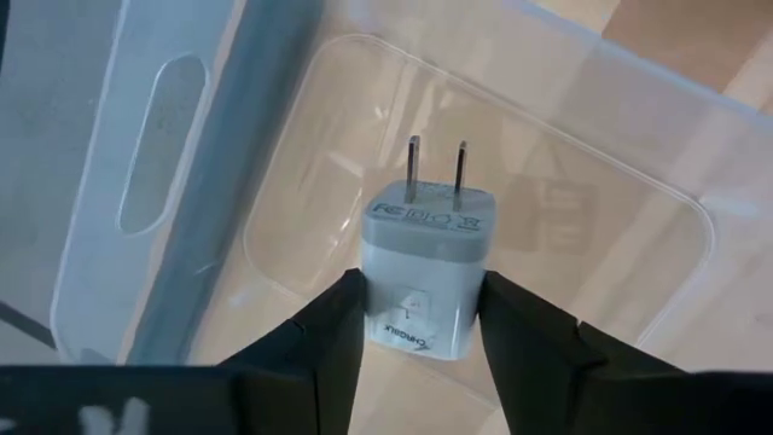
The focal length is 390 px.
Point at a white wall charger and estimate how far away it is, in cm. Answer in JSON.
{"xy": [425, 271], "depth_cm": 9.2}
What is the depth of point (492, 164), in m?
0.156
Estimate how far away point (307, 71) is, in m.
0.162
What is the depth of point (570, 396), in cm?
6.2
